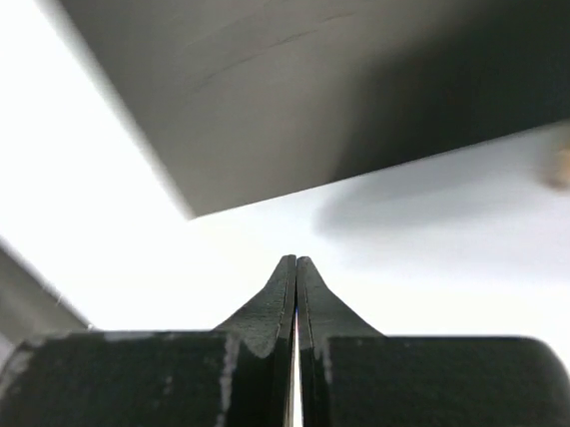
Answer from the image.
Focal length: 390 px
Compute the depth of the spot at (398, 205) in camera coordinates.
15.2 centimeters
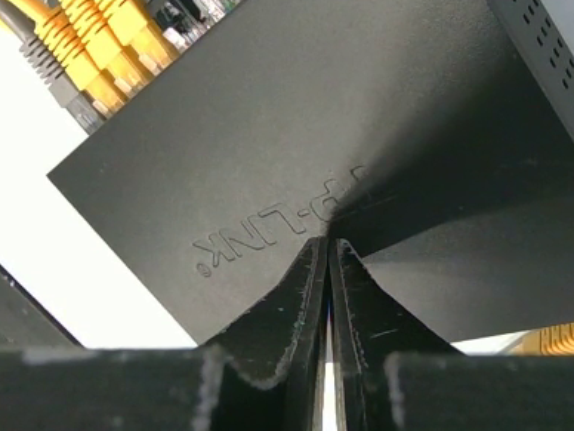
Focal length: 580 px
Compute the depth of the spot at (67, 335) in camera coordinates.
35.1 centimeters
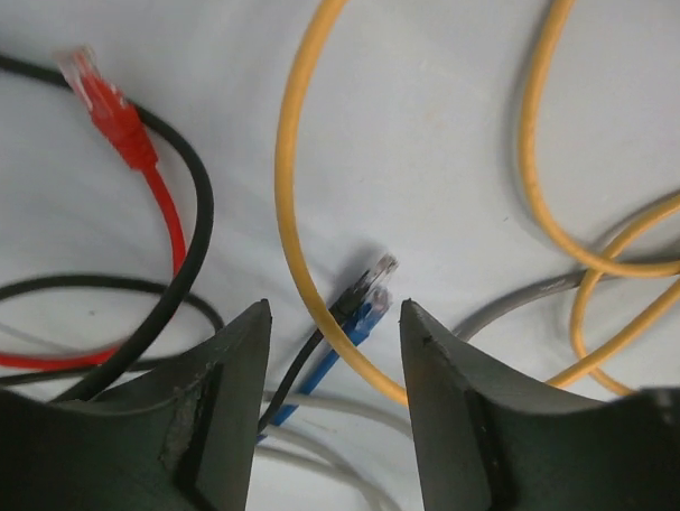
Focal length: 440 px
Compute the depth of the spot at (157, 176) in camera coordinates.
16.9 centimeters
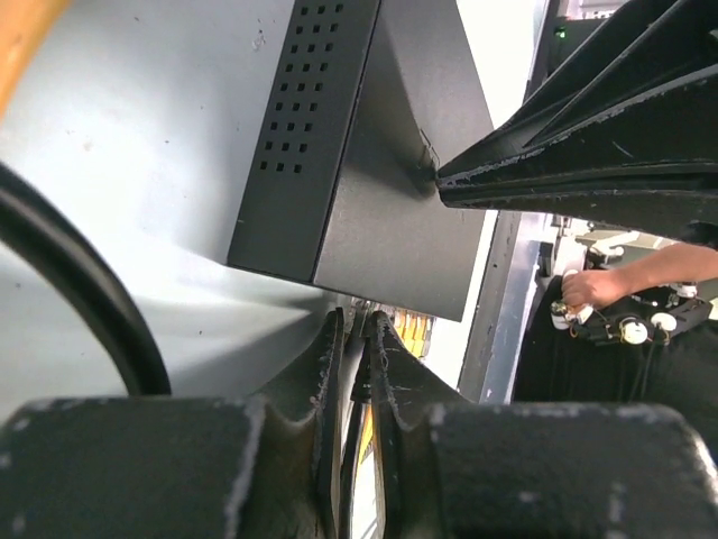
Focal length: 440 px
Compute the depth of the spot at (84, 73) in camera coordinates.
7.3 centimeters
